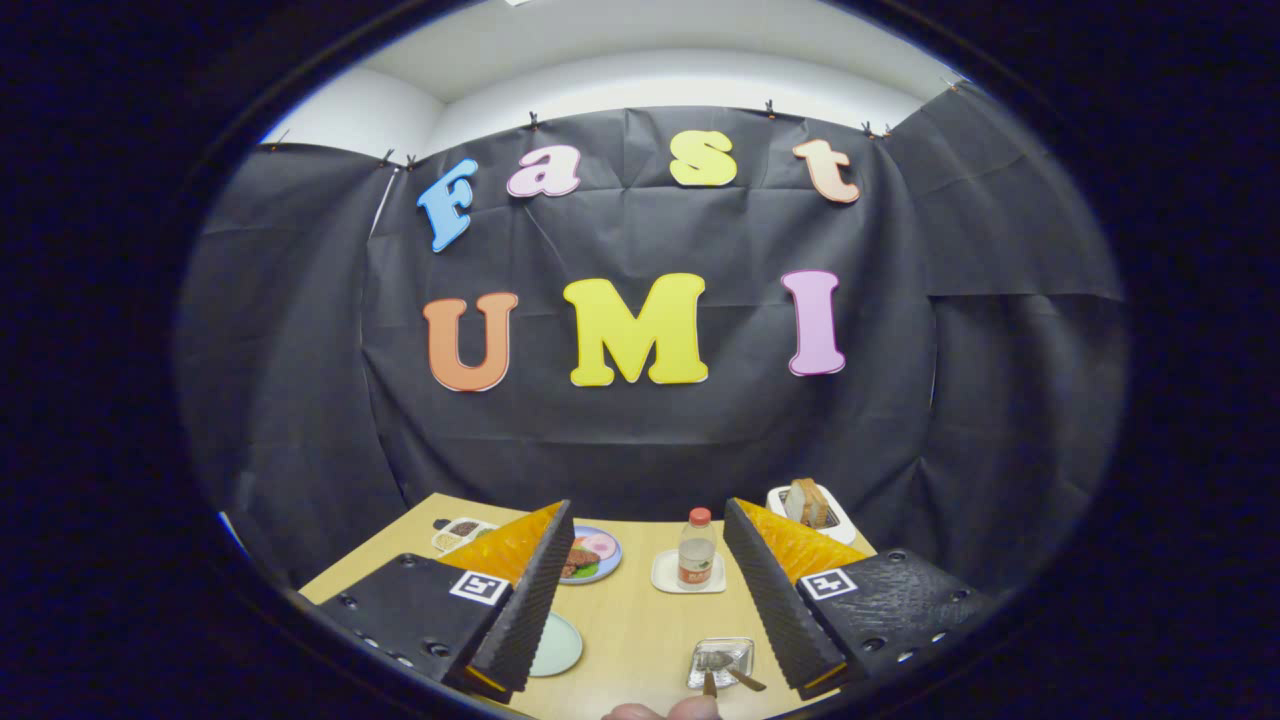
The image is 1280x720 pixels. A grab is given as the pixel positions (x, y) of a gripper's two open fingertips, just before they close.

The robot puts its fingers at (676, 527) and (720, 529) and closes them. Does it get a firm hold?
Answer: Yes

